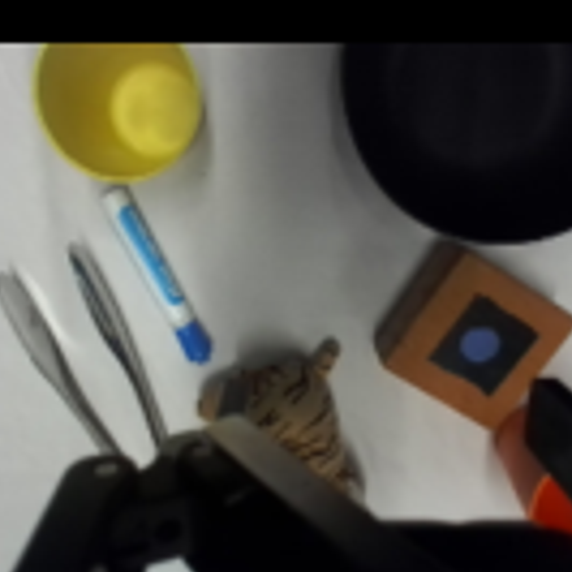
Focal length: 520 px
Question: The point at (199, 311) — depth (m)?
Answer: 0.352 meters

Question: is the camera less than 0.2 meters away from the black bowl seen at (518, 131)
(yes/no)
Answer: no

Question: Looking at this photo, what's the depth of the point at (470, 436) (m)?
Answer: 0.373 meters

